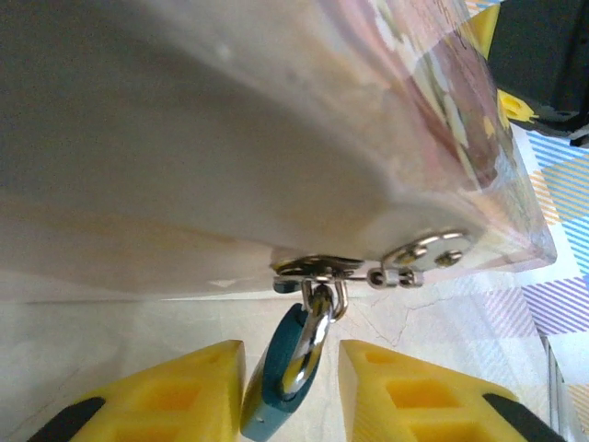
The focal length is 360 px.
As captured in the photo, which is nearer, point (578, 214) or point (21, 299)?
point (21, 299)

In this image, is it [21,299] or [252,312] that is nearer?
[21,299]

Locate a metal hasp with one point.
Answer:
[317, 267]

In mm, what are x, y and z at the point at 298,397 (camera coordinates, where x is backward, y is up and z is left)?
(-84, -41, -2)

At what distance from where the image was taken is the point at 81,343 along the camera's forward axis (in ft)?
0.276

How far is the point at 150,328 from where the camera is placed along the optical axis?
0.321 ft

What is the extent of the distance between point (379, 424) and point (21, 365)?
0.238 ft

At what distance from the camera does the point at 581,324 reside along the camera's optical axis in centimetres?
56.1

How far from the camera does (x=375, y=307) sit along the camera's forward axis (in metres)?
0.192

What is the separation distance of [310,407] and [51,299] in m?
0.096

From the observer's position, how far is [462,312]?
0.300 m

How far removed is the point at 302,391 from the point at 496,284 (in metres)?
0.419

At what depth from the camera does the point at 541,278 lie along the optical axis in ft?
1.894

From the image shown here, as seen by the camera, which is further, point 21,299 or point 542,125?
point 542,125

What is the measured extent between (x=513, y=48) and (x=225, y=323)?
0.583ft

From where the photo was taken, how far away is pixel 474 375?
27.8 centimetres

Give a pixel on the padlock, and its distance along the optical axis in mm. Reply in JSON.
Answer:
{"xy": [277, 391], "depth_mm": 81}

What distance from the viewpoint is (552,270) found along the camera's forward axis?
22.30 inches

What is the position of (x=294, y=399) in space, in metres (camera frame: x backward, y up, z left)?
(-0.083, -0.041, -0.001)
